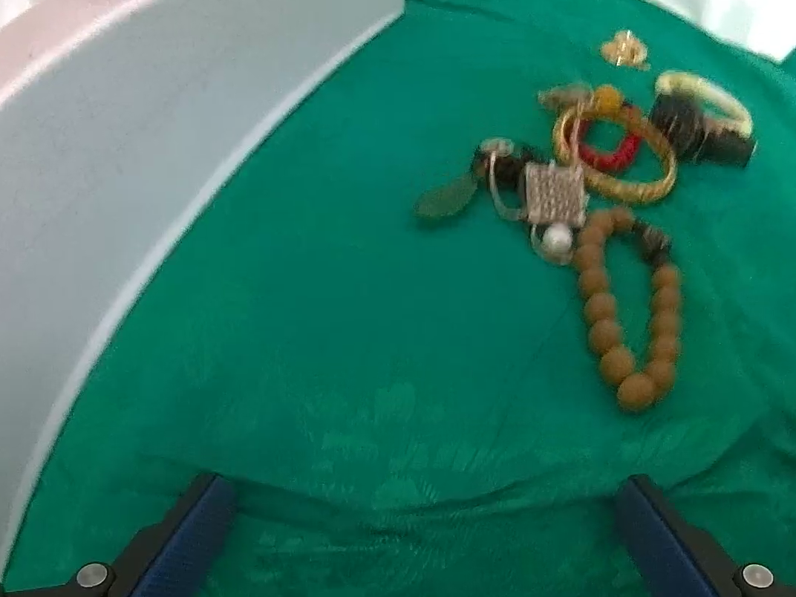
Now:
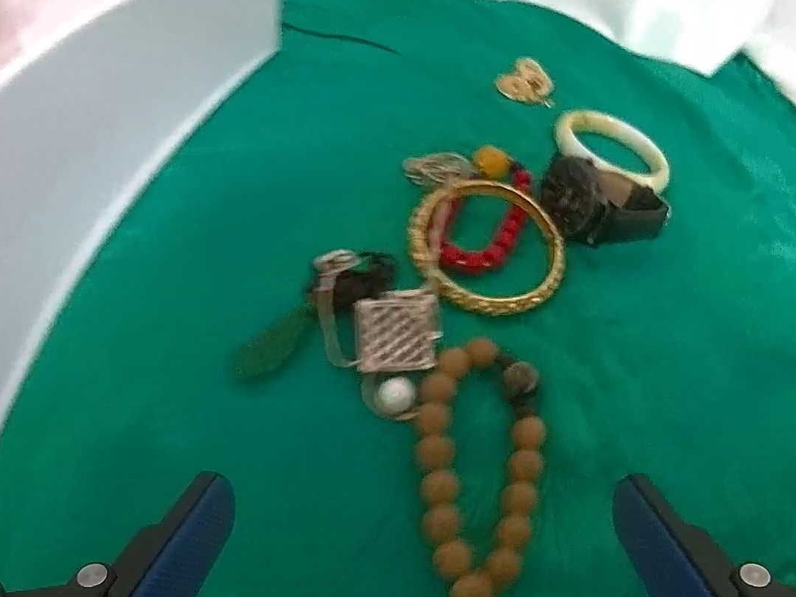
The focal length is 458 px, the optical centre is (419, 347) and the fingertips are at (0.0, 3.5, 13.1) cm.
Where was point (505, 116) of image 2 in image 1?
[612, 72]
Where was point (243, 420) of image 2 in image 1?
[426, 251]
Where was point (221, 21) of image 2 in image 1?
out of view
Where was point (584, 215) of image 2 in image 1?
[688, 136]
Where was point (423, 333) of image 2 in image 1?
[577, 195]
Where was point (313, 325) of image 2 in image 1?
[481, 189]
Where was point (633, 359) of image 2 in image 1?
[738, 246]
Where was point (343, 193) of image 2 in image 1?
[488, 109]
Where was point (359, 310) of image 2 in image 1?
[524, 173]
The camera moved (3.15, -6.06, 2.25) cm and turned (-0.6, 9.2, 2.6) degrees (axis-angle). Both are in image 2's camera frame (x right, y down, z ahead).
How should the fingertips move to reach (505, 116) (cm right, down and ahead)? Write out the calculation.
In image 1: (612, 72)
Lens distortion: too large to triangulate
Depth ≈ 25.6 cm
Right of the camera ≈ 5.3 cm
Down from the camera ≈ -14.4 cm
Offset = (right, down, depth) - fingertips = (5.3, -14.4, 25.6) - (0.0, 3.5, 13.1) = (5.3, -17.9, 12.5) cm
Would closing now pinch that exact spot? no
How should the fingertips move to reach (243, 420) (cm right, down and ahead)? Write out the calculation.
In image 1: (426, 251)
Lens distortion: small
Corrected for the turn = (426, 251) rotated by (0.6, -9.2, -2.6) degrees = (347, 246)
Parallax in y = 246 - 420 = -174 px
Pixels from centre = 246 - 347 = -101 px
Depth = (focal length × move down - pixels from centre × move ahead) / parallax = (458 × (-6.06) - (-101) × 2.25) / (-174) = (-2775.48 - (-227.25)) / (-174) = -2548.23 / (-174) = 14.6 cm
Right of the camera ≈ -6.0 cm
Down from the camera ≈ 2.5 cm
Offset = (right, down, depth) - fingertips = (-6.0, 2.5, 14.6) - (0.0, 3.5, 13.1) = (-6.0, -1.0, 1.5) cm
Would closing now pinch that exact spot? no
